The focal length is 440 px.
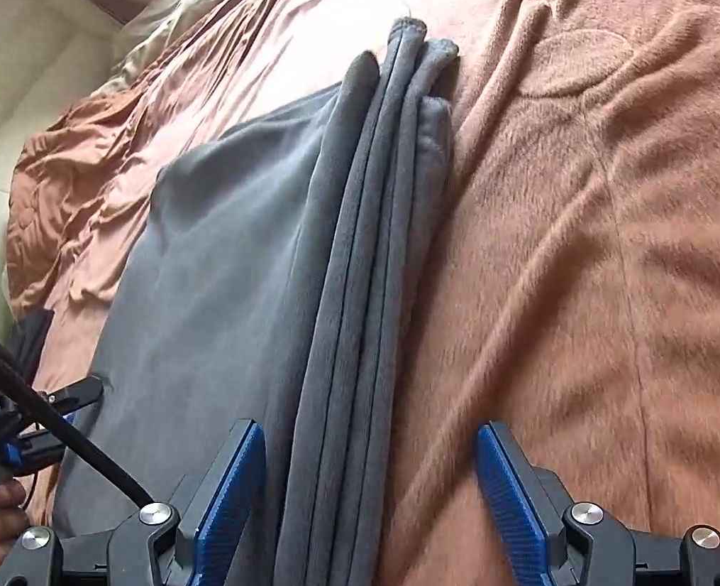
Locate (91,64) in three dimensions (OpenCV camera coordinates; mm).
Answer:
(-1020, -877, 1305)

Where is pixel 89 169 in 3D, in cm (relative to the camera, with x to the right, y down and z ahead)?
(-51.8, -24.2, 71.9)

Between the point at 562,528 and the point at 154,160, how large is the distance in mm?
605

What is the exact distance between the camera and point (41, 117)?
1.102 meters

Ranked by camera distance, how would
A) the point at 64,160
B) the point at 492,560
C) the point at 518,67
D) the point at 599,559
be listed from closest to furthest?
the point at 599,559 → the point at 492,560 → the point at 518,67 → the point at 64,160

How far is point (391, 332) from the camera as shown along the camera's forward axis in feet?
0.448

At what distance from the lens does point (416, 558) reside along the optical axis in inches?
4.55

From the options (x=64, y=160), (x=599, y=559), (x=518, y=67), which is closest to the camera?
(x=599, y=559)

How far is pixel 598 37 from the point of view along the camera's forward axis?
14.0 cm

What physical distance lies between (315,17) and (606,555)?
44.9 centimetres

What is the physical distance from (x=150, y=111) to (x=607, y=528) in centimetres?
78.6

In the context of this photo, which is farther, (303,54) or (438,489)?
(303,54)

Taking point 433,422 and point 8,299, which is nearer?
point 433,422

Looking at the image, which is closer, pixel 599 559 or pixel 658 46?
pixel 599 559

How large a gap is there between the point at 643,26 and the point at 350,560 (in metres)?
0.220

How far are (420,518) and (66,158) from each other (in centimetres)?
93.6

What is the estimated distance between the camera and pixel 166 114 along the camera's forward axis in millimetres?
602

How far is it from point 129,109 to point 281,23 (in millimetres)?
519

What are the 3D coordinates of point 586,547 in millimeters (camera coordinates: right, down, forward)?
(44, 49, 68)

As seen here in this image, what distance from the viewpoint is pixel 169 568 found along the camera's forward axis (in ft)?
0.232

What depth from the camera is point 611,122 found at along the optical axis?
0.406 ft

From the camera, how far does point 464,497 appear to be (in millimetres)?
116

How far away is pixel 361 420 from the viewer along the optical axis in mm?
128
